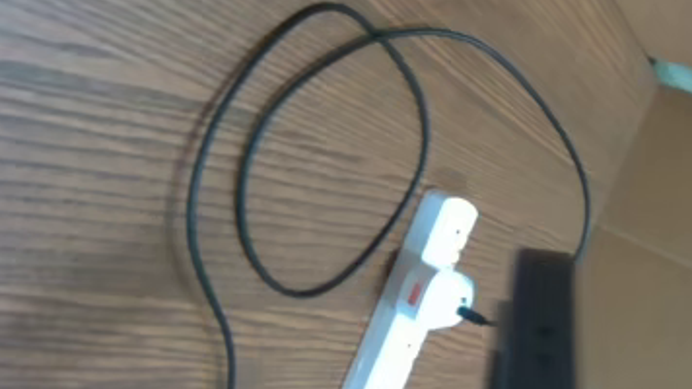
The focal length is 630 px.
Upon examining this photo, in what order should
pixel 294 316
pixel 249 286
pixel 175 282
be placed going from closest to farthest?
pixel 175 282
pixel 249 286
pixel 294 316

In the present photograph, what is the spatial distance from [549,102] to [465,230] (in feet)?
0.579

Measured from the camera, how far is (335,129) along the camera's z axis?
1.416 feet

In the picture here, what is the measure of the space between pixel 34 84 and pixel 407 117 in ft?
0.831

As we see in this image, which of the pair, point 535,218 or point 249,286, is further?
point 535,218

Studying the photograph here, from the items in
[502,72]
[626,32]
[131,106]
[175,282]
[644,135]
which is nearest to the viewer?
[131,106]

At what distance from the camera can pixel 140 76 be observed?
0.330 meters

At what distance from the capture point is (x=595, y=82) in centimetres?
67.7

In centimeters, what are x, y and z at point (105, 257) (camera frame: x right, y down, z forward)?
(-12.3, 3.3, 35.4)

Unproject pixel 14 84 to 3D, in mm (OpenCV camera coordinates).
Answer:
(-138, -46, 295)

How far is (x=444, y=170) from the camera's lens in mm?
535

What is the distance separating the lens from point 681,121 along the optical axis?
2.548 ft

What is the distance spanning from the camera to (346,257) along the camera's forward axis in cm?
48.9

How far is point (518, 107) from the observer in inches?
22.95

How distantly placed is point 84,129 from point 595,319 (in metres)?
0.691

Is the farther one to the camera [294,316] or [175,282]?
[294,316]

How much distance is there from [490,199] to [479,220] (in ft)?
0.079

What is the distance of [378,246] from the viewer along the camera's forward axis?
0.508 meters

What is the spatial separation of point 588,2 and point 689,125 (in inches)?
11.30

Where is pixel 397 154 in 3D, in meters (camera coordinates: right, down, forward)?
(0.041, -0.030, 0.487)

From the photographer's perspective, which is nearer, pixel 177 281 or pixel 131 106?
pixel 131 106

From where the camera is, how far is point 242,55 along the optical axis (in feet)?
1.194

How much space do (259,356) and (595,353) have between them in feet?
1.707
